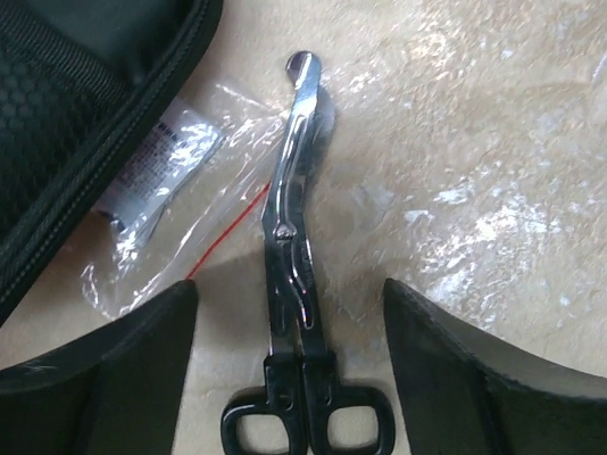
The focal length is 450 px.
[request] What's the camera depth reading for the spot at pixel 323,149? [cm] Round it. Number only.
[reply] 14
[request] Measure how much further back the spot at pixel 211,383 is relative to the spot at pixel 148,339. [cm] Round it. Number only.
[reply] 6
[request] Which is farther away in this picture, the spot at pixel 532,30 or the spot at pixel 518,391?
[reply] spot at pixel 532,30
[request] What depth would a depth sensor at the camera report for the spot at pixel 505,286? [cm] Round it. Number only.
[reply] 15
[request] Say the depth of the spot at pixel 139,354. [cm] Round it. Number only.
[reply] 9
